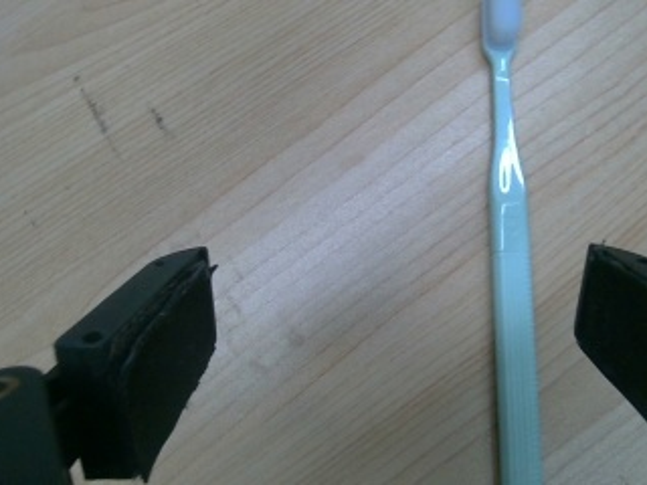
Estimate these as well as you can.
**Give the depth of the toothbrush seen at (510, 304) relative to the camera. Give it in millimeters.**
The toothbrush seen at (510, 304) sits about 145 millimeters away.

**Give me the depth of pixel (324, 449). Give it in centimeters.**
Roughly 15.0 centimeters from the viewpoint.

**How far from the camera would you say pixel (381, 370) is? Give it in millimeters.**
152 millimeters from the camera.

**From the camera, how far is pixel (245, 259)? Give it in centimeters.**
Estimated at 16.5 centimeters.

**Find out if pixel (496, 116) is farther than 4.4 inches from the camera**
Yes

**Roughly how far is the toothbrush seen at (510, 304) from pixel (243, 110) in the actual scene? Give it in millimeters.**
My estimate is 123 millimeters.

